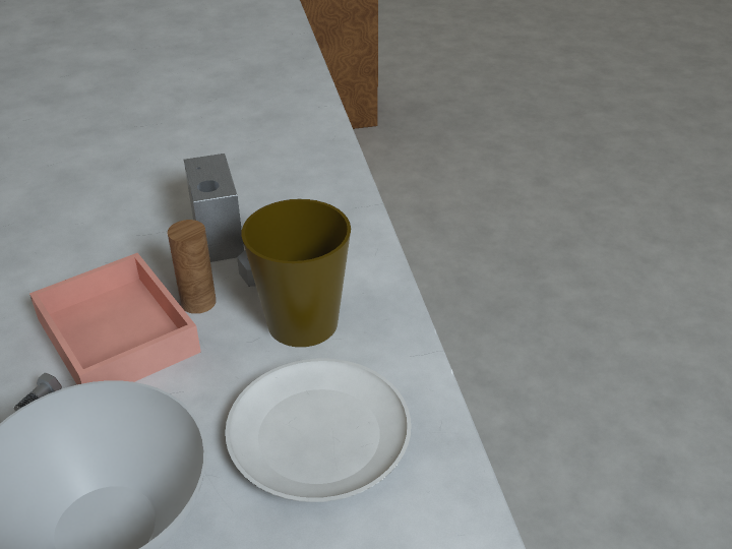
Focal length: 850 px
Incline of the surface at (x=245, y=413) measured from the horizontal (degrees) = 28°
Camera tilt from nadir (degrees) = 51°
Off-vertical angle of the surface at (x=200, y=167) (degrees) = 89°
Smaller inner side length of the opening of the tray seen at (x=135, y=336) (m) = 0.092 meters
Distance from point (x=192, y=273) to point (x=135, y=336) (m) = 0.074 meters
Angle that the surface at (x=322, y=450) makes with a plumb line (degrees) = 90°
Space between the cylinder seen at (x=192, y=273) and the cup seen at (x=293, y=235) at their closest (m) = 0.044 meters
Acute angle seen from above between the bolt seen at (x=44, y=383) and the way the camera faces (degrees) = 29°
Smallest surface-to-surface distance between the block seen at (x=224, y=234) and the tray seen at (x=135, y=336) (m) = 0.057 meters
